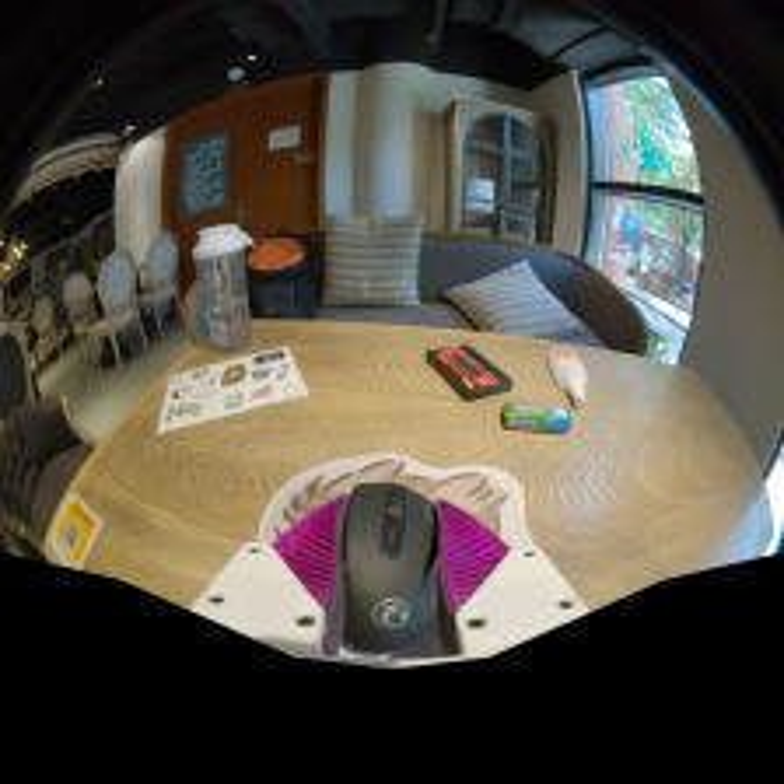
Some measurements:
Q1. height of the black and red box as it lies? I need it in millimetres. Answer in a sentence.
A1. I'd say 16 millimetres.

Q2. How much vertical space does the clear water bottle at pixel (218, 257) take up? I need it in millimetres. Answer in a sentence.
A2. I'd say 210 millimetres.

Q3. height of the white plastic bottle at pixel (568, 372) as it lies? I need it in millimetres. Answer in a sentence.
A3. It's 24 millimetres tall.

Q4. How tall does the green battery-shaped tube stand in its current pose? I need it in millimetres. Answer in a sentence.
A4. It's 21 millimetres tall.

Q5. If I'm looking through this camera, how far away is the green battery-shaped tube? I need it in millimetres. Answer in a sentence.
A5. That's 334 millimetres.

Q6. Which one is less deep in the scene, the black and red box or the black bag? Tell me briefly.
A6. Closer: the black and red box

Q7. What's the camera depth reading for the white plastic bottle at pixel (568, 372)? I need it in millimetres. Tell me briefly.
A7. Approximately 412 millimetres.

